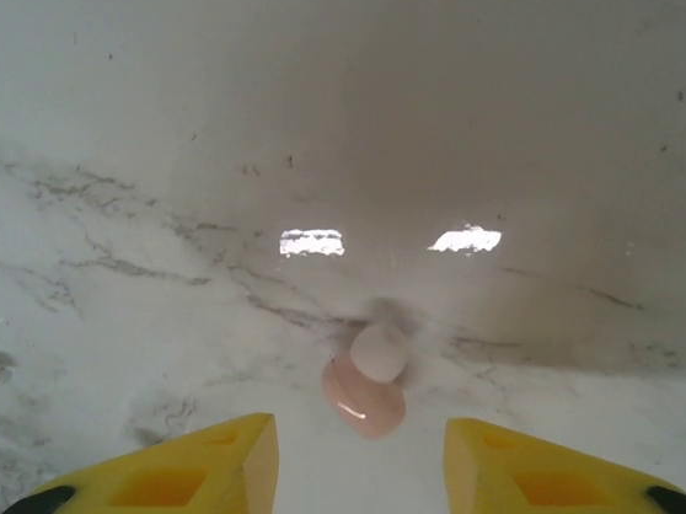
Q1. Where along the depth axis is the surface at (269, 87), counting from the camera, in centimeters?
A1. 8.5 centimeters

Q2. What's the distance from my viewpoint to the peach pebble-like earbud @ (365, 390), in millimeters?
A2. 103 millimeters

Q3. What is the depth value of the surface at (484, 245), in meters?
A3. 0.088 meters

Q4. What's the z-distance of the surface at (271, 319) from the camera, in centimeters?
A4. 11.7 centimeters

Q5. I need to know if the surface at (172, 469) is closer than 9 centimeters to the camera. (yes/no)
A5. yes

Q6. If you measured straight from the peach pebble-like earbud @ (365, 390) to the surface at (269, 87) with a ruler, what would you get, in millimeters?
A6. 63 millimeters

